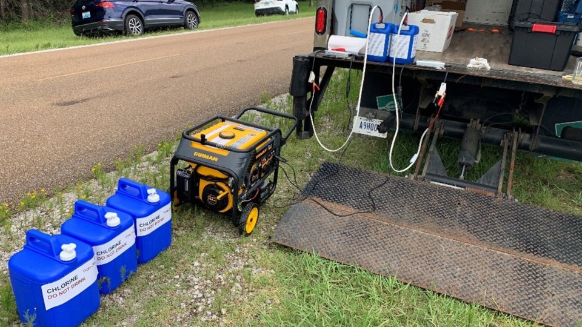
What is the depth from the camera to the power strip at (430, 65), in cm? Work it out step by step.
Edge pixels: (415, 61), (445, 66)
True size parallel to the image plane: about 24.4 cm
Size in the image = sqrt((445 - 415)^2 + (66 - 61)^2) = 30 px
Focal length: about 450 px
Depth = focal length * true size / size in the image = 450 * 24.4 / 30 = 366.0 cm
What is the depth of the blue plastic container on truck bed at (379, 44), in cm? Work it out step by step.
Edge pixels: (383, 22), (375, 61)
True size parallel to the image plane: about 33.4 cm
Size in the image = sqrt((383 - 375)^2 + (61 - 22)^2) = 40 px
Depth = focal length * true size / size in the image = 450 * 33.4 / 40 = 375.8 cm
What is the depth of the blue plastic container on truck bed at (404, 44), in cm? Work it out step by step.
Edge pixels: (406, 25), (400, 64)
True size parallel to the image plane: about 33.0 cm
Size in the image = sqrt((406 - 400)^2 + (64 - 25)^2) = 39 px
Depth = focal length * true size / size in the image = 450 * 33.0 / 39 = 380.8 cm
